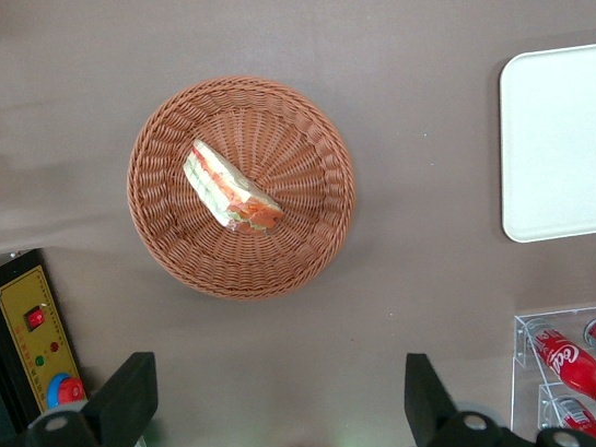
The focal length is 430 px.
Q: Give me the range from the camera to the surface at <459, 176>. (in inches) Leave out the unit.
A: 23.5
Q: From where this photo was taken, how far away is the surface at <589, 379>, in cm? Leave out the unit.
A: 52.8
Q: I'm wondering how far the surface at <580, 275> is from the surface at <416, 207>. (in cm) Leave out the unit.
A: 28.6
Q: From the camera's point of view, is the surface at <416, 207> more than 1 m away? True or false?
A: false
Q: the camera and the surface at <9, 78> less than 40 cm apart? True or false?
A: false
